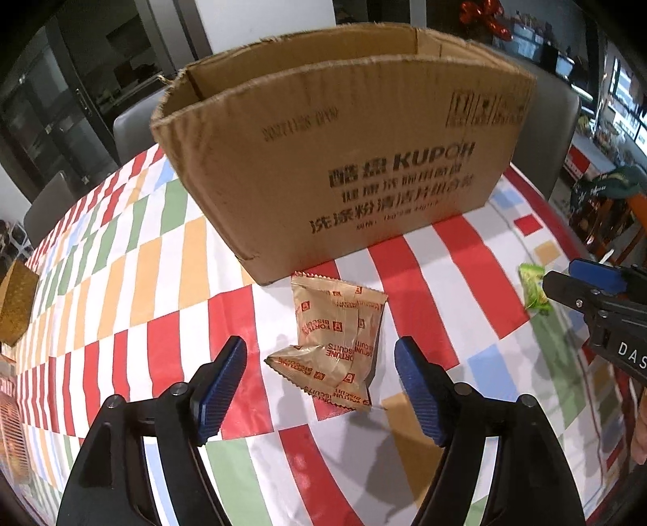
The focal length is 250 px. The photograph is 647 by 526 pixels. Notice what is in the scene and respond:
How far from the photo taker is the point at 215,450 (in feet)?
0.451

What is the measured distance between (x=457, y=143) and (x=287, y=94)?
0.349ft

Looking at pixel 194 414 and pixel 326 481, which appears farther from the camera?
pixel 326 481

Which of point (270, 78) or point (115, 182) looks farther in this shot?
point (115, 182)

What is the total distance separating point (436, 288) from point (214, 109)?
0.591 feet

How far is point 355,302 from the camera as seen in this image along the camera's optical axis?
0.159m

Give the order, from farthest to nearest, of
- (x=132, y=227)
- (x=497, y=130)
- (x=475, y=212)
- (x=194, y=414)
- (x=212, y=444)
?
(x=132, y=227)
(x=475, y=212)
(x=212, y=444)
(x=497, y=130)
(x=194, y=414)

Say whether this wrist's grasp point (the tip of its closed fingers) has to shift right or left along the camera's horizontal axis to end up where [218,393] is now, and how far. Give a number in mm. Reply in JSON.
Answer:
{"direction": "left", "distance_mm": 37}

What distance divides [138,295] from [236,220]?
0.183 m

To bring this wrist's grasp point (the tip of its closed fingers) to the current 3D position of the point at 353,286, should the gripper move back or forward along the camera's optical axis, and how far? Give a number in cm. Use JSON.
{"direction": "forward", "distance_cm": 4.0}

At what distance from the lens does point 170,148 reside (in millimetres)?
76

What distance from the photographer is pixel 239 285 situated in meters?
0.201

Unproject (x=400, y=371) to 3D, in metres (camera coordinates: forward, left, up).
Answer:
(0.106, -0.037, -0.045)

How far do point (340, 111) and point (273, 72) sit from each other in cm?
14.3

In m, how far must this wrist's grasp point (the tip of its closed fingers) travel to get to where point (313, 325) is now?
0.011

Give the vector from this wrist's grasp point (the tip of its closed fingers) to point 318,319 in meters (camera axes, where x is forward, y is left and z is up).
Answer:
(0.010, 0.001, 0.010)

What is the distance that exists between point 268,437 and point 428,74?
0.225 metres

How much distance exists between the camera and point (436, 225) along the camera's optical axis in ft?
0.665

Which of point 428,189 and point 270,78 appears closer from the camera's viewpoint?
point 270,78

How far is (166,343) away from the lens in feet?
0.603

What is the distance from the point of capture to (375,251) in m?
0.198

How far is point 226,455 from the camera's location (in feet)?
0.444

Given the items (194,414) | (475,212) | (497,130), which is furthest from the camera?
(475,212)

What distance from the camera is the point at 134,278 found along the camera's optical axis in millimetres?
227

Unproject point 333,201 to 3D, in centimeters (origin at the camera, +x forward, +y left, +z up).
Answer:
(13.7, -0.7, 4.2)

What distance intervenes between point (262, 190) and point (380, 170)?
2.52 inches

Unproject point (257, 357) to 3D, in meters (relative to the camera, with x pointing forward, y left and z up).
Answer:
(0.171, 0.046, -0.059)
